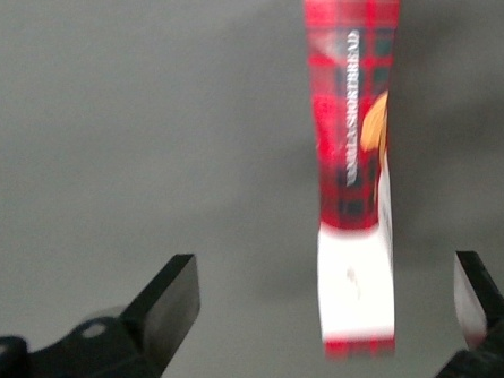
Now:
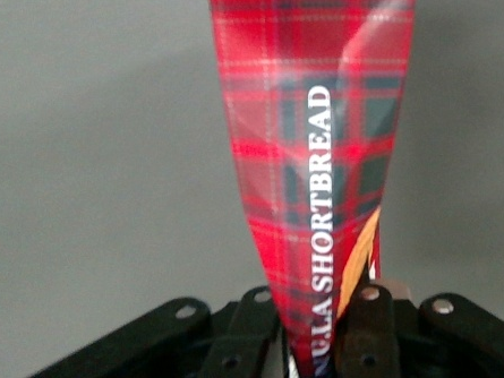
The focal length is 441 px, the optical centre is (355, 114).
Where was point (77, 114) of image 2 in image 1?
[62, 95]
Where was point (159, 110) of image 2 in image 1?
[149, 90]
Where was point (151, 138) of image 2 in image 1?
[141, 121]
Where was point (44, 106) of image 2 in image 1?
[27, 86]
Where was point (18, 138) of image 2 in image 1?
[0, 121]
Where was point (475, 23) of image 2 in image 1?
out of view
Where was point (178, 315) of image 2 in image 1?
on the gripper
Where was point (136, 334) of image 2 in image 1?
on the gripper
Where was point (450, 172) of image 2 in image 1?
[468, 161]
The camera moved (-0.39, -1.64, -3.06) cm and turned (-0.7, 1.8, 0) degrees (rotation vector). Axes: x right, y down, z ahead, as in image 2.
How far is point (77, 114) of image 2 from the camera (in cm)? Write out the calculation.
Match in image 1: (62, 95)
Lens distortion: small
Without the rotation = (62, 95) rotated by (0.7, -1.8, 0) degrees = (41, 89)
Parallax in x = 41 - 77 = -36 px
Pixels from centre = 41 - 355 = -314 px
Depth = (focal length * move right - pixels from centre * move ahead) / parallax = (441 * (-0.39) - (-314) * (-3.06)) / (-36) = (-171.99 - 960.84) / (-36) = -1132.83 / (-36) = 31.5 cm
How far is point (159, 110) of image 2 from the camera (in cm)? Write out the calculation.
Match in image 1: (149, 90)
Lens distortion: small
Without the rotation = (149, 90) rotated by (0.7, -1.8, 0) degrees = (132, 84)
Parallax in x = 132 - 159 = -27 px
Pixels from centre = 132 - 355 = -223 px
Depth = (focal length * move right - pixels from centre * move ahead) / parallax = (441 * (-0.39) - (-223) * (-3.06)) / (-27) = (-171.99 - 682.38) / (-27) = -854.37 / (-27) = 31.6 cm
